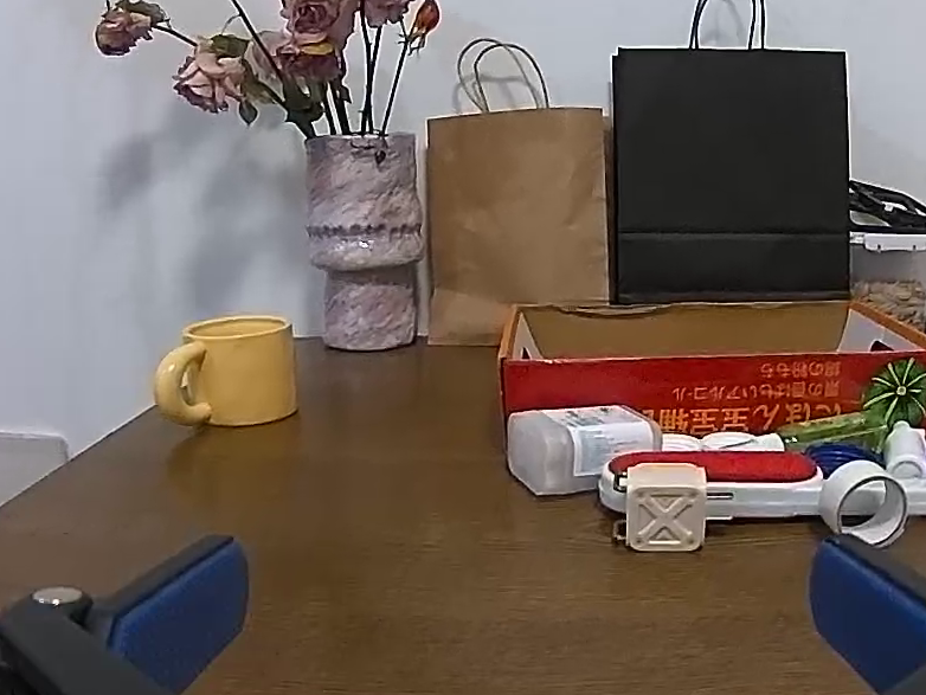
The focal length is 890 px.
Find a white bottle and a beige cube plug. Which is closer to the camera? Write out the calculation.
White bottle: pixel (578, 445), depth ≈ 53.2 cm
Beige cube plug: pixel (664, 506), depth ≈ 45.8 cm
Compare the depths: 45.8 < 53.2
Answer: beige cube plug
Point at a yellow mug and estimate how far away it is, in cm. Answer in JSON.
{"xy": [235, 368], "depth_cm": 69.0}
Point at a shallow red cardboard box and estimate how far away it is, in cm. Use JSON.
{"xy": [719, 381], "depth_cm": 60.3}
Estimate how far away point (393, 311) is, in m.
0.982
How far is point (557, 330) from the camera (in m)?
0.831
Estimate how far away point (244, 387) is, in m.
0.695
